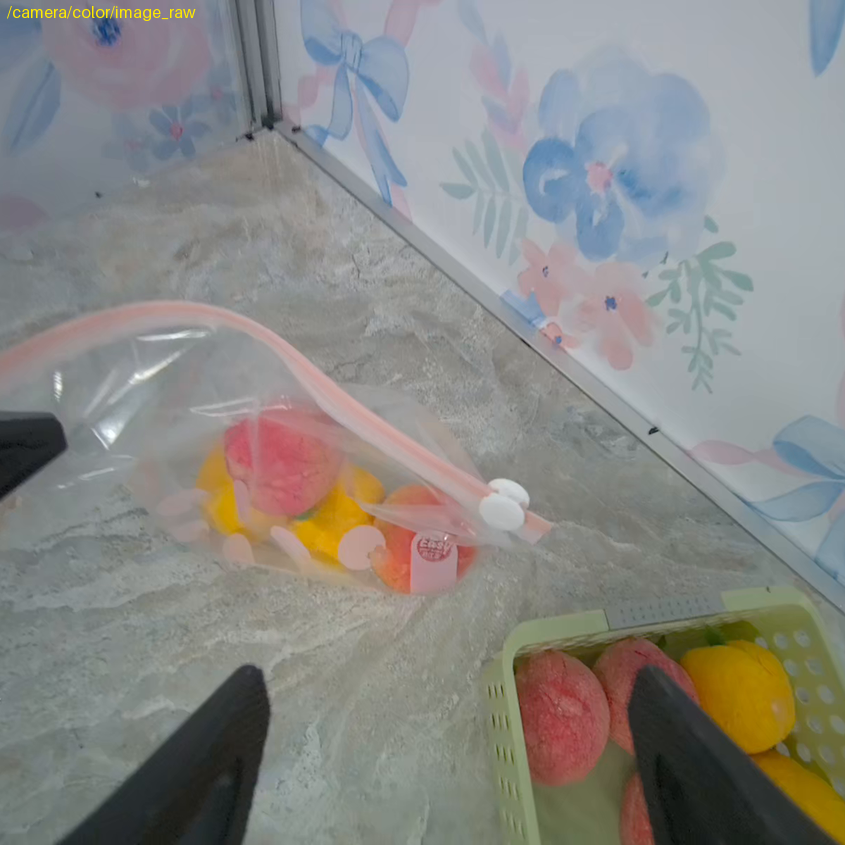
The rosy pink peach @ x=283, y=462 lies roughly 0.172 m from the fingertips.
